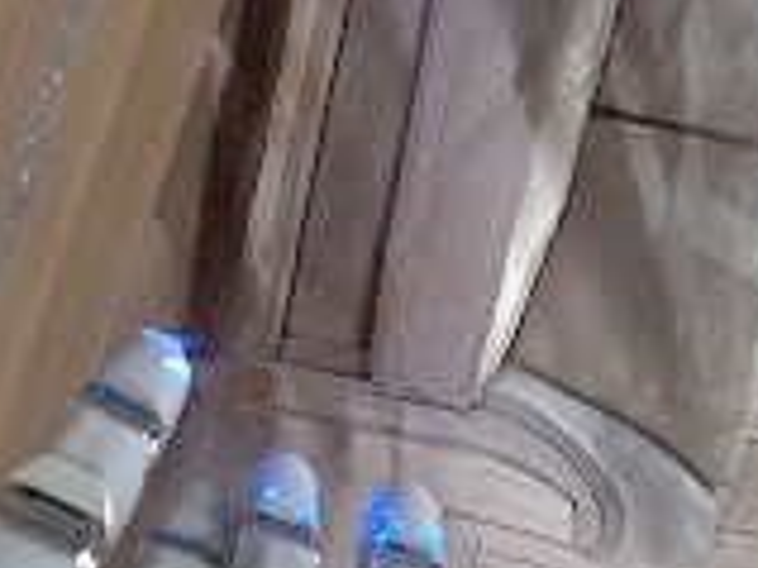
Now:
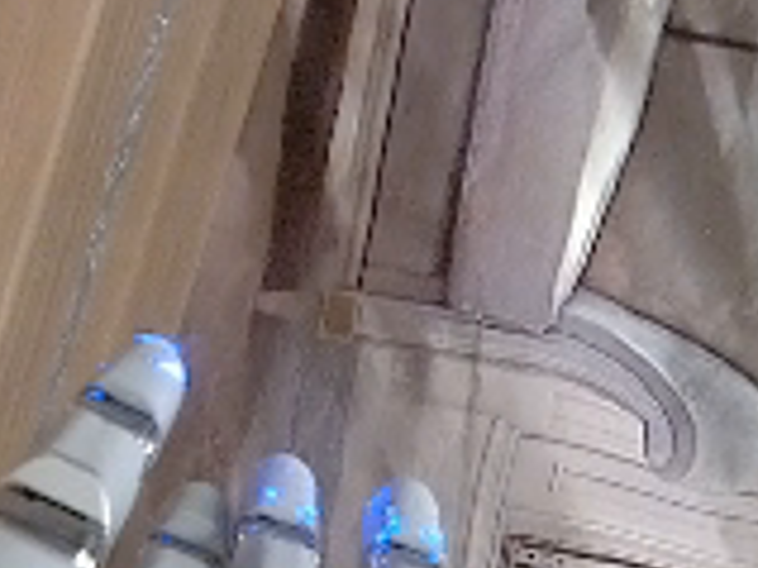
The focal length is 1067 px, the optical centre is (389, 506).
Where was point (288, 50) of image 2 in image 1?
[210, 113]
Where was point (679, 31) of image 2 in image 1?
[606, 109]
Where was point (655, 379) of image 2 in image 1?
[583, 459]
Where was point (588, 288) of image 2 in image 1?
[515, 364]
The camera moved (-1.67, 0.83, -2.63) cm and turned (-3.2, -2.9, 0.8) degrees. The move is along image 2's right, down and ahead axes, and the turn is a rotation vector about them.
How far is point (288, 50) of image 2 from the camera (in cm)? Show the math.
Match in image 1: (210, 113)
Lens distortion: small, but non-square pixels can throw off triangulation
Depth by eye ~ 65.4 cm
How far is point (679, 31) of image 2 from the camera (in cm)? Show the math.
Match in image 1: (606, 109)
Lens distortion: small, but non-square pixels can throw off triangulation
Depth by eye ~ 65.1 cm
